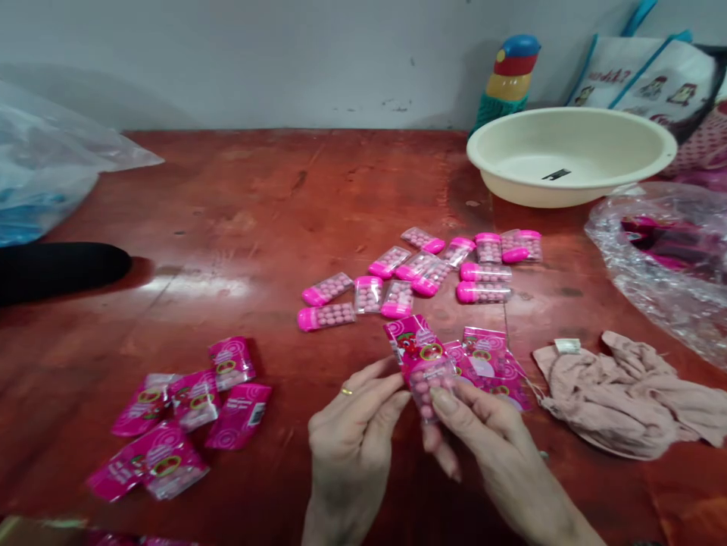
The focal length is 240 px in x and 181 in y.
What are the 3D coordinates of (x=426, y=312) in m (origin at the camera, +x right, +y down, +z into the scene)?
(0.087, 0.071, 0.314)

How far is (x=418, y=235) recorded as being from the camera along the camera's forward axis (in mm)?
379

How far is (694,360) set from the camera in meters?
0.210

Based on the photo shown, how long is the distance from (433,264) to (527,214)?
23.2 cm

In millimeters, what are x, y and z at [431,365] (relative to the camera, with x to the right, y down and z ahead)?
(55, 98, 183)

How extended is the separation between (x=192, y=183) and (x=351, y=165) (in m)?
0.348

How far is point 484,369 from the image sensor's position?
10.18 inches

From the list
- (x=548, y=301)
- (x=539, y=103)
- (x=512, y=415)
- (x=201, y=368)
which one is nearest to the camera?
(x=512, y=415)

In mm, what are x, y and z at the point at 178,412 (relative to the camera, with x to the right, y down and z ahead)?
(-190, 196, 296)

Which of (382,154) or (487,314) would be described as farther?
(382,154)

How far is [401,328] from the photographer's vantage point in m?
0.192

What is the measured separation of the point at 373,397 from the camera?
0.169 m

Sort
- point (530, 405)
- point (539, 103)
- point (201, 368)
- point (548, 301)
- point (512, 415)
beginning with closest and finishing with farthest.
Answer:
point (512, 415) → point (530, 405) → point (548, 301) → point (201, 368) → point (539, 103)

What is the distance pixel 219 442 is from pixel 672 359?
515mm

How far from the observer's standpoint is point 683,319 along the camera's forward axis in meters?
0.230

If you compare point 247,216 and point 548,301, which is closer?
point 548,301

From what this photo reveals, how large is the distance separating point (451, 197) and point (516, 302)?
0.286 meters

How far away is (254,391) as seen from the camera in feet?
0.941

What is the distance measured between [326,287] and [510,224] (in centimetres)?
33.7

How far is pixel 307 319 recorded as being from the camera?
1.058ft

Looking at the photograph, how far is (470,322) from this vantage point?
0.295 metres

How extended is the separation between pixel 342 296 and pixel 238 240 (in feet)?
0.795
